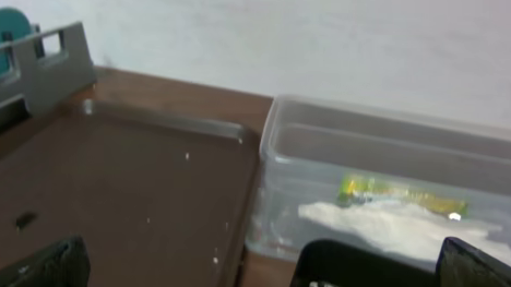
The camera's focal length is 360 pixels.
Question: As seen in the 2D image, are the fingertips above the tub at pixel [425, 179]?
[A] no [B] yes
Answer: A

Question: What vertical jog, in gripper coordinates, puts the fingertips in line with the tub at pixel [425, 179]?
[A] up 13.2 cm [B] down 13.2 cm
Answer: B

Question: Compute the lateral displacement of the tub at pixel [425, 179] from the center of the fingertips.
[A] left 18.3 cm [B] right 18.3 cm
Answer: B

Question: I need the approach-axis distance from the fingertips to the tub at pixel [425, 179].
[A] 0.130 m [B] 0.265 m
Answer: B

